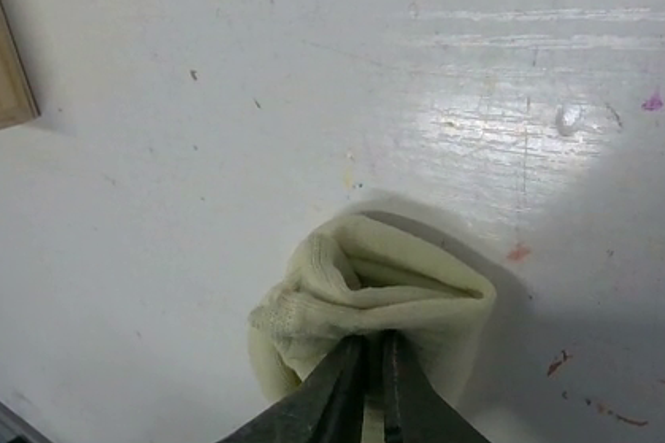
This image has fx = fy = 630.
How far is the pale yellow-green sock seen at 400,285 from me, looking through this camera? 14.9 cm
teleop check: sideways distance from claw to the pale yellow-green sock seen at 400,285? right 0.6 cm
